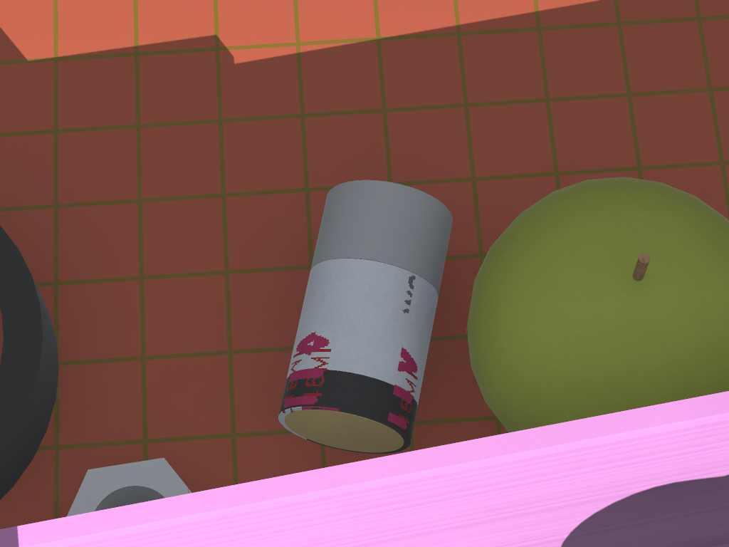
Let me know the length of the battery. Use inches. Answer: 2.7 inches or so.
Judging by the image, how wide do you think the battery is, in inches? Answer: I'd put it at 1.3 inches.
